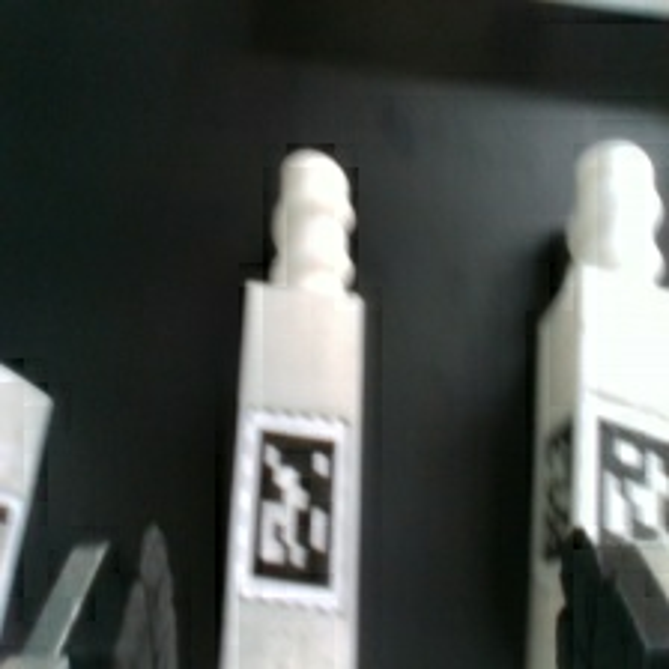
[request] Out of the spot at 646,512 and the spot at 392,135, which is closer in?
[reply] the spot at 646,512
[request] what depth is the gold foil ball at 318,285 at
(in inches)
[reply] This image doesn't seem to have a gold foil ball in it.
[request] How far does the spot at 437,530 lie from the point of view of this shot (inches)?
[reply] about 5.6 inches
